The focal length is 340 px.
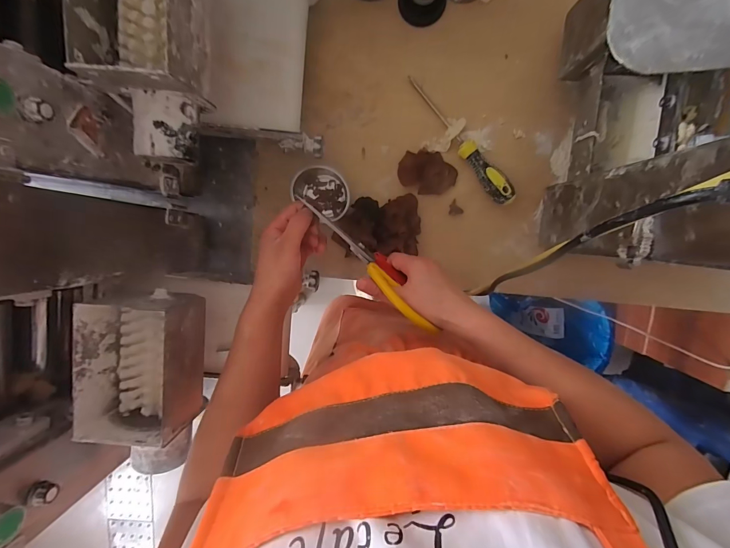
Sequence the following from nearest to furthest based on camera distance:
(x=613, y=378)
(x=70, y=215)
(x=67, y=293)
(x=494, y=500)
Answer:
(x=494, y=500), (x=70, y=215), (x=67, y=293), (x=613, y=378)

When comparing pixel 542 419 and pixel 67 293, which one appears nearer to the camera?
pixel 542 419

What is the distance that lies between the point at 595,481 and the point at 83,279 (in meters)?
0.435

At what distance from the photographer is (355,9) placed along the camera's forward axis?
0.479m

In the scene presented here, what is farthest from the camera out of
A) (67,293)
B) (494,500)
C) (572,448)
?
(67,293)

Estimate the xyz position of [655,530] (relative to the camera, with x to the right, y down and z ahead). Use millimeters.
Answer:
(139, 122, 165)

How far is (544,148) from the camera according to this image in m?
0.496

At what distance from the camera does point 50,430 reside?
0.327 m

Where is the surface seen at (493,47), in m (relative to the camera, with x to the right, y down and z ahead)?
(0.179, -0.315, 0.481)

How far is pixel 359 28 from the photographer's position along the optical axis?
486 mm

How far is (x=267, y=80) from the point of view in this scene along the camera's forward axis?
1.428 feet

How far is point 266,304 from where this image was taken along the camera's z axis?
35.1 centimetres

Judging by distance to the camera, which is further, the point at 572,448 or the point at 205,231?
the point at 205,231

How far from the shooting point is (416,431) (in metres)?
0.203

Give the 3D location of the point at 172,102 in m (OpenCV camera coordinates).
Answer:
(-0.186, -0.165, 0.331)

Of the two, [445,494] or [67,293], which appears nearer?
[445,494]

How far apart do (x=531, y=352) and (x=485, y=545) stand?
0.680ft

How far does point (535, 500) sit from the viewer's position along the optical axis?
159 millimetres

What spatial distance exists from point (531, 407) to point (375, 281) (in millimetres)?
183

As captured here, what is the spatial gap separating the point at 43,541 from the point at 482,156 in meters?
2.477

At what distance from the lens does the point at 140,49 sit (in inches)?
12.04

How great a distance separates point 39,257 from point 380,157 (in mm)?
401

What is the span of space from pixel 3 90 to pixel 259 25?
28.6 cm
